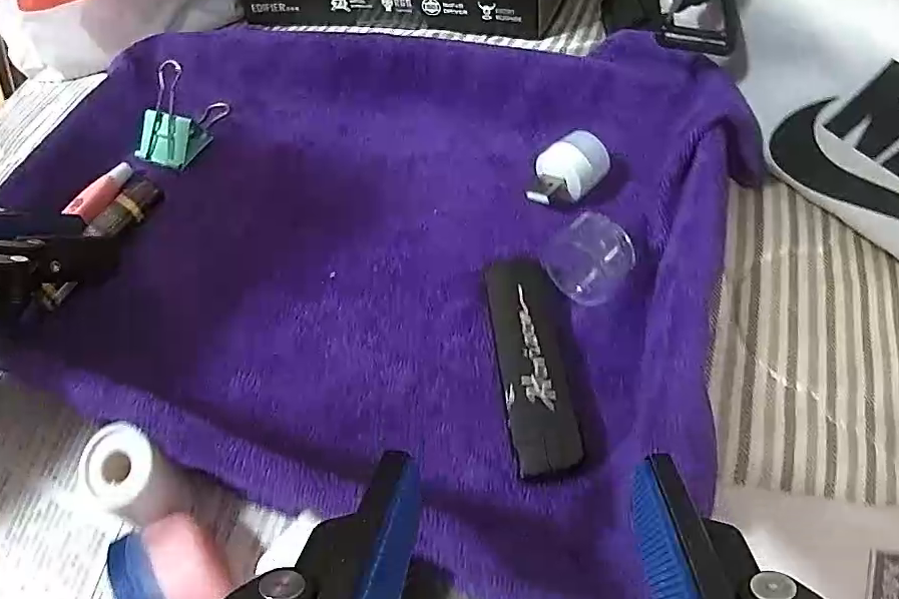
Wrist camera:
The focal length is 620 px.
Does the white USB light at pixel (572, 164) measure more than 10 mm in width?

yes

To be placed on the tape roll at pixel (119, 473), does the white USB light at pixel (572, 164) have to go down or up in the frame?

down

camera-relative depth of the white USB light at pixel (572, 164) versus the tape roll at pixel (119, 473): closer or farther?

farther

The white USB light at pixel (572, 164) is the destination. Which way should the tape roll at pixel (119, 473) be pushed: left or right?

right

